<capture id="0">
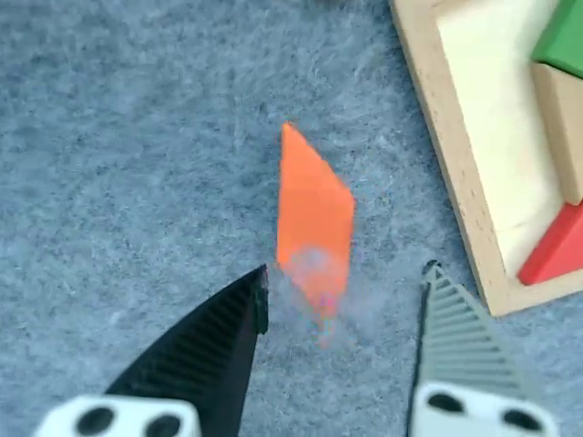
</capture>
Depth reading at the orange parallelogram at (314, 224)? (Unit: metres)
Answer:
About 0.140 m
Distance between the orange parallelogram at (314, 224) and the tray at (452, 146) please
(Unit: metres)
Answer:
About 0.050 m
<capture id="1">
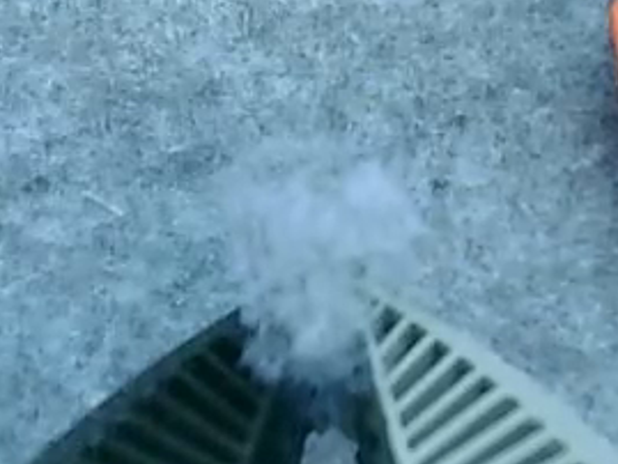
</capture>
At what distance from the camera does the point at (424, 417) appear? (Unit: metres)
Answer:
About 0.100 m
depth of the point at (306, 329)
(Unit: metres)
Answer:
About 0.118 m
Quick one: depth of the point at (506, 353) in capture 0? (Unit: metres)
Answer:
About 0.086 m
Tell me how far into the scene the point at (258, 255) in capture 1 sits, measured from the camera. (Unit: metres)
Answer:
About 0.126 m
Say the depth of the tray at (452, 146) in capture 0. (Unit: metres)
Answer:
About 0.128 m
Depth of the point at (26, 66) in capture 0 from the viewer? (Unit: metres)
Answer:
About 0.130 m
